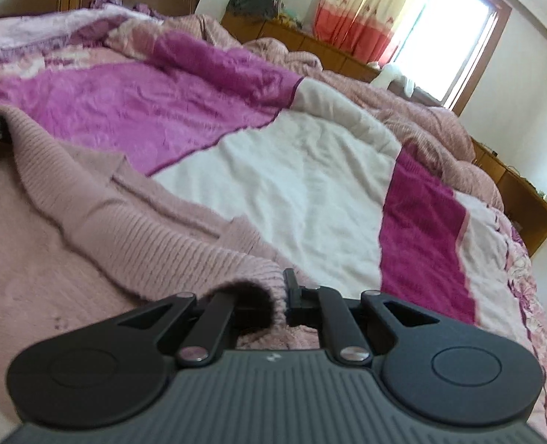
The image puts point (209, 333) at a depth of 6.6 cm.
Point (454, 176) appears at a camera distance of 64.1 cm.
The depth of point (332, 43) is 199.1 cm.
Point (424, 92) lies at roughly 195.0 cm from the camera.
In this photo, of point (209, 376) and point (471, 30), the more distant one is point (471, 30).
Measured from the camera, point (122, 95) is 37.8 cm away.
